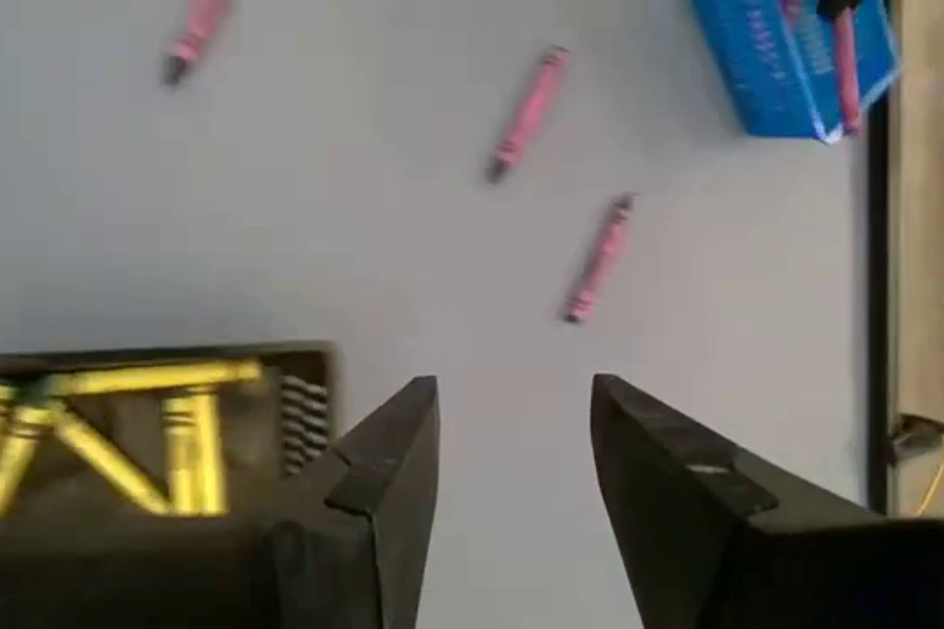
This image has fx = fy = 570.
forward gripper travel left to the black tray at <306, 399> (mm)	116
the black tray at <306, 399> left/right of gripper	left
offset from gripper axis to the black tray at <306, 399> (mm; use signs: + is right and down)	-78, 63
